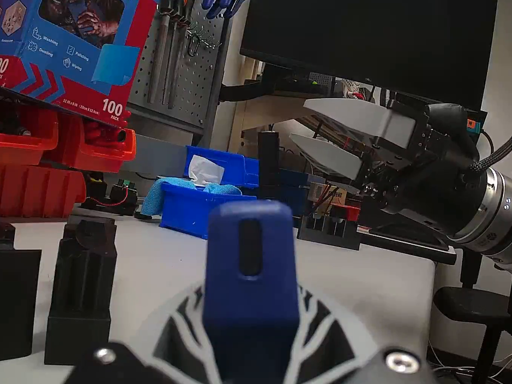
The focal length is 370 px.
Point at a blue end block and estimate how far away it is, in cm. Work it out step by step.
Pixel: (251, 315)
Opposite edges: (203, 323), (298, 323)
Apparent size = 298 − 203 = 95 px
Real size ≈ 2.4 cm
Distance from the camera = focal length × real size ÷ apparent size = 370 × 2.4 ÷ 95 = 9.3 cm
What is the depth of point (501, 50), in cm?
225.4
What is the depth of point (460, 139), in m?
0.322
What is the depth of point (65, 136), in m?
0.487
